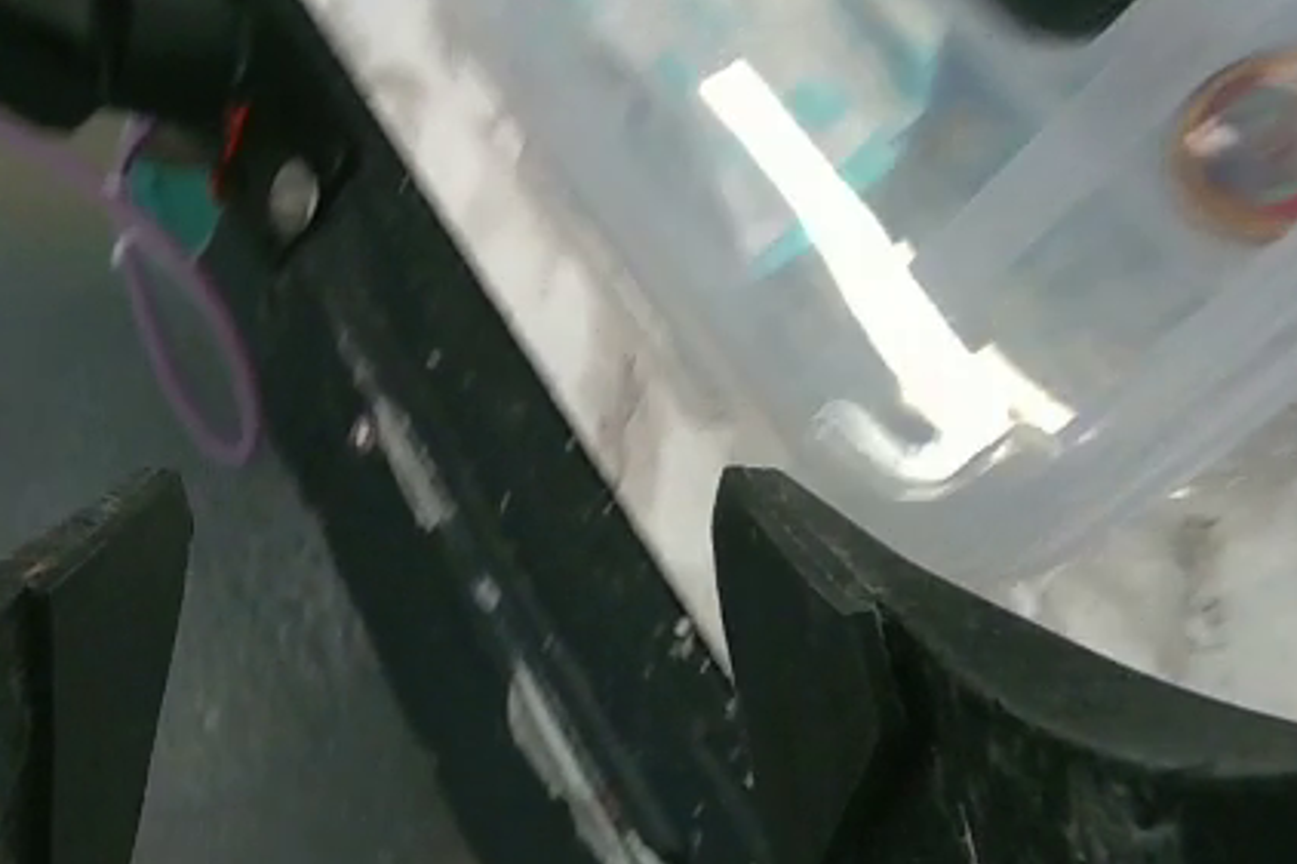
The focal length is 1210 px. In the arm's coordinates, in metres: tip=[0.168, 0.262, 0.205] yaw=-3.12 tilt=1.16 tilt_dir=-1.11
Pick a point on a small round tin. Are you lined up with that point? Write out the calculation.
Small round tin: pixel (1283, 127)
Spot straight below the gripper: (1027, 465)
Error right in the picture ≈ 0.079 m
Error up in the picture ≈ 0.042 m
Picture right, in the arm's axes = (cos(yaw), sin(yaw)) = (cos(-3.12), sin(-3.12)) = (-1.000, -0.022)
Picture up, in the arm's axes = (-sin(yaw), cos(yaw)) = (0.022, -1.000)
Move = error right × picture right + error up × picture up = 0.079 × (-1.000, -0.022) + 0.042 × (0.022, -1.000) = (-0.078, -0.044) m
New position = tip + move = (0.168, 0.262) + (-0.078, -0.044) = (0.090, 0.218) m
Distance to move = √((-0.078)² + (-0.044)²) = 0.090 m
Lined up (within 0.02 m)? 0.090 ≥ 0.02, so no
